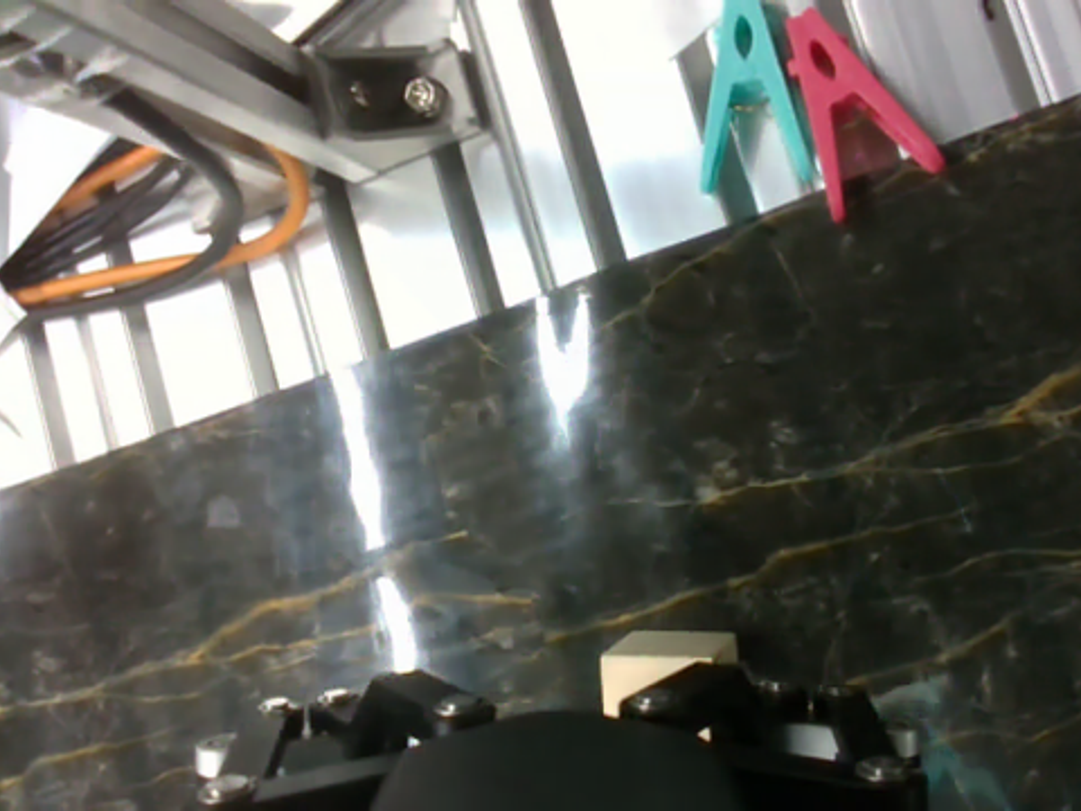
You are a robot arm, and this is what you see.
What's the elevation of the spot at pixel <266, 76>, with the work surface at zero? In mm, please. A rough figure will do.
It's 69 millimeters up.

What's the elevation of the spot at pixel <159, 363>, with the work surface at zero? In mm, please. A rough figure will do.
It's 0 millimeters up.

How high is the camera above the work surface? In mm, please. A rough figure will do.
It's 292 millimeters up.

